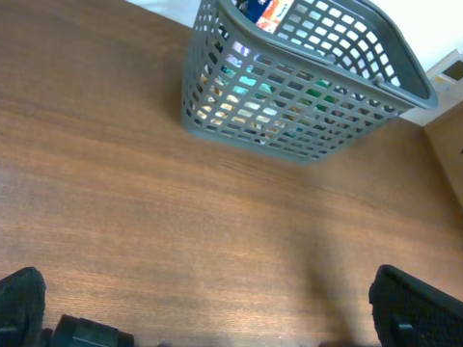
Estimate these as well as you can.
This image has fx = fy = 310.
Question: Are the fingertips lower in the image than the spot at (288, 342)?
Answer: no

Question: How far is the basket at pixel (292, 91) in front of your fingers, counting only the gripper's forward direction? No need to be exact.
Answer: 17 inches

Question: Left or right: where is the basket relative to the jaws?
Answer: right

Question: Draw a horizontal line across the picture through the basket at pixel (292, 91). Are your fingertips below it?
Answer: yes

